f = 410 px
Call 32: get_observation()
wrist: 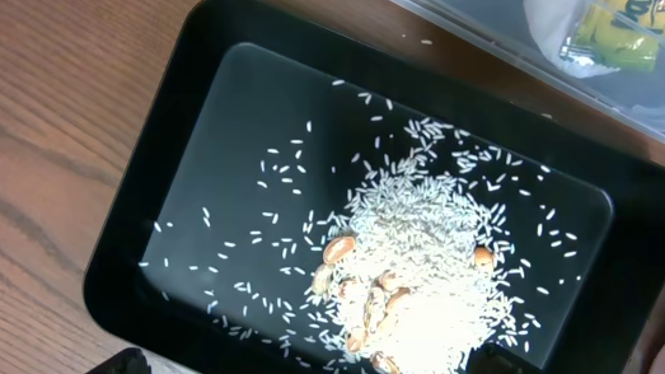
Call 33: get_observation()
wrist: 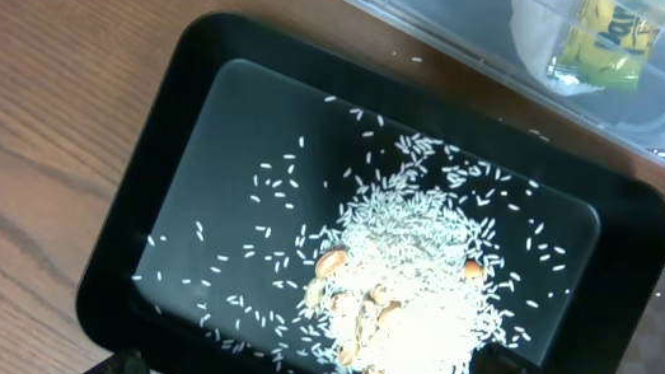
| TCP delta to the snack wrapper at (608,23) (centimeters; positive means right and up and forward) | (15.1, 7.2, 15.5) |
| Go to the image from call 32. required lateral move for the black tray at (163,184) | left |
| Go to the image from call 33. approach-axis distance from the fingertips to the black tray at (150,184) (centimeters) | 15.3 |
